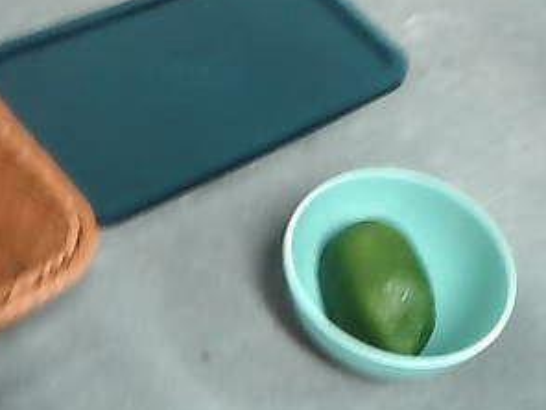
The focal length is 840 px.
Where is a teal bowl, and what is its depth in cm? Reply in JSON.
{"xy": [463, 252], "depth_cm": 47.0}
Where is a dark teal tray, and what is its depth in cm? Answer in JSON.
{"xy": [165, 89], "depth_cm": 55.5}
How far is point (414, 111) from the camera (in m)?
0.578
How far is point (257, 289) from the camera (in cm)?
47.9
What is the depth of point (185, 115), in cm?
54.4
